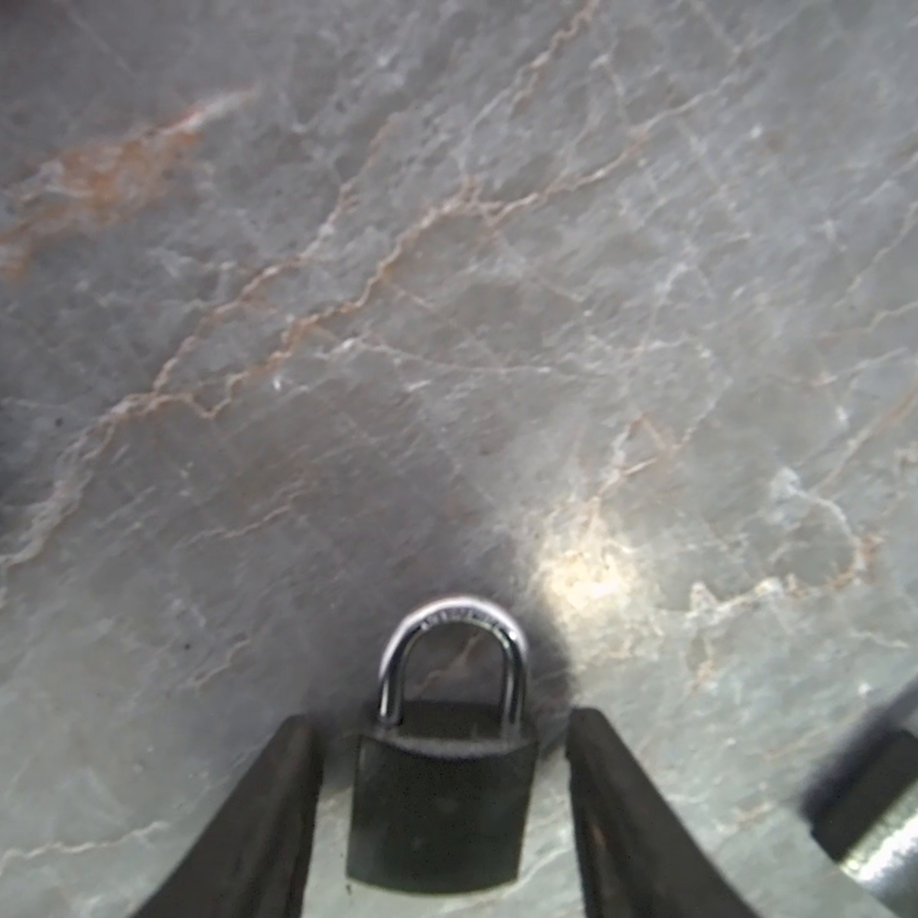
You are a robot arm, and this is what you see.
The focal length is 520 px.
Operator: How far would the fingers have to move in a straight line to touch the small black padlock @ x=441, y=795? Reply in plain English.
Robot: The Euclidean distance from the gripper fingertips to the small black padlock @ x=441, y=795 is 0.9 centimetres.
